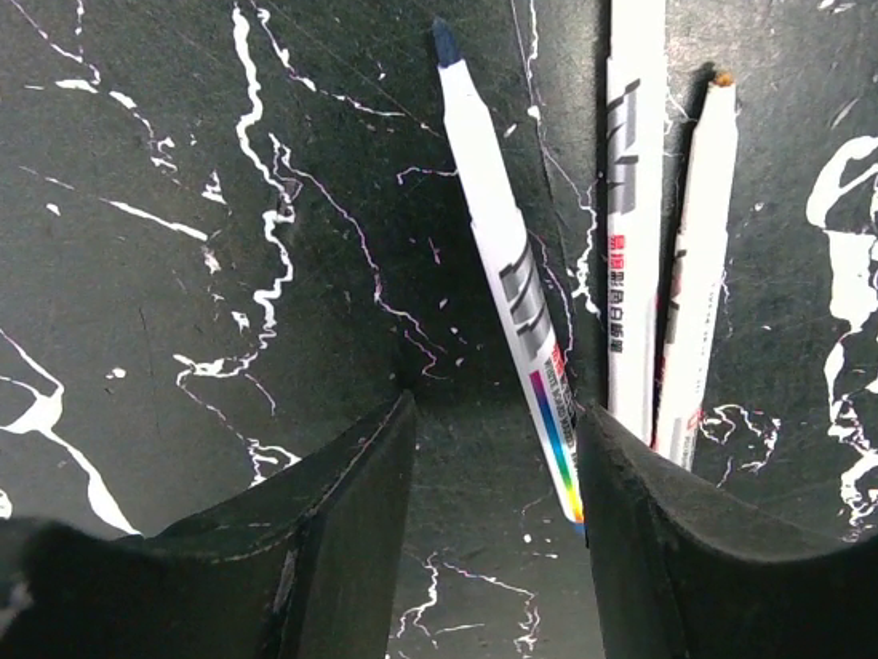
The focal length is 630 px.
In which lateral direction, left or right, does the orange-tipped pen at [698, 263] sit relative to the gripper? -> right
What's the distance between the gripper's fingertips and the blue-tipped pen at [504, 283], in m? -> ~0.038 m
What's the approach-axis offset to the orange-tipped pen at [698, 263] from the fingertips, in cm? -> ~1.1 cm
